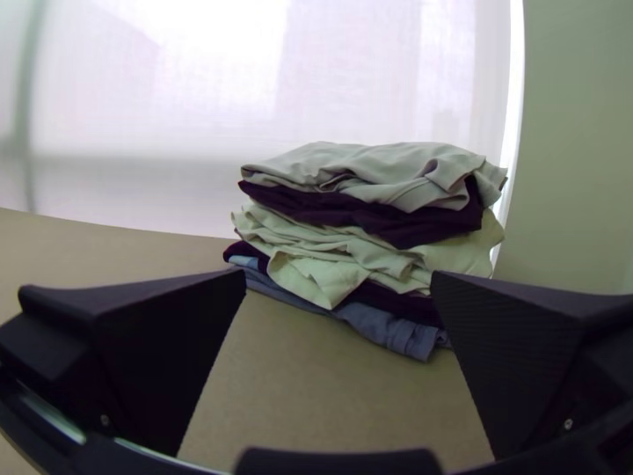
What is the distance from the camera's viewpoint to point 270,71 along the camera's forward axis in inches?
20.73

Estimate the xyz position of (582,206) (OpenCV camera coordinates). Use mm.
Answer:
(545, -45, 441)

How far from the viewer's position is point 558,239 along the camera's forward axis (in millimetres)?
510

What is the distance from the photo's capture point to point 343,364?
0.900 ft

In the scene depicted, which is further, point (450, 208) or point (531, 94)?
point (531, 94)

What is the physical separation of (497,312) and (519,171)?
72.8 centimetres

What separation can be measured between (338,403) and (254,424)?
71 millimetres

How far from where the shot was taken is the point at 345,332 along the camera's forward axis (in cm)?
32.4

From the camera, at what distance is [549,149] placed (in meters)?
0.511

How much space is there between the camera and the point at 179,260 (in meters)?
0.449

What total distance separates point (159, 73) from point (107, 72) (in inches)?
6.04

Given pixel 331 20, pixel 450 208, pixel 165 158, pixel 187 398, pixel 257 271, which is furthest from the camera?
pixel 165 158

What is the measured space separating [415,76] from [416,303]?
48.2 centimetres

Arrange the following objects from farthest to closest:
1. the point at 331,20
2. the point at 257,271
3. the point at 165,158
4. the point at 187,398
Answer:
1. the point at 165,158
2. the point at 331,20
3. the point at 257,271
4. the point at 187,398

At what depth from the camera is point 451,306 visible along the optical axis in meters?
0.091

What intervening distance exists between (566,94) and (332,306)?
2.140 ft

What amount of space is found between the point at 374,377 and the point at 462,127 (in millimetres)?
567

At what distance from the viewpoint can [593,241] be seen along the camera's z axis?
41.9 centimetres

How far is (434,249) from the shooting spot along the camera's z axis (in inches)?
10.67

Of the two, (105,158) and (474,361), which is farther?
(105,158)

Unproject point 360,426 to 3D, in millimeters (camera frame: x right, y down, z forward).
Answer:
(31, 150, 203)

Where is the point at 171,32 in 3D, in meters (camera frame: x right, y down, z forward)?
(-0.323, -0.422, 0.480)

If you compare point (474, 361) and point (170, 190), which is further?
point (170, 190)
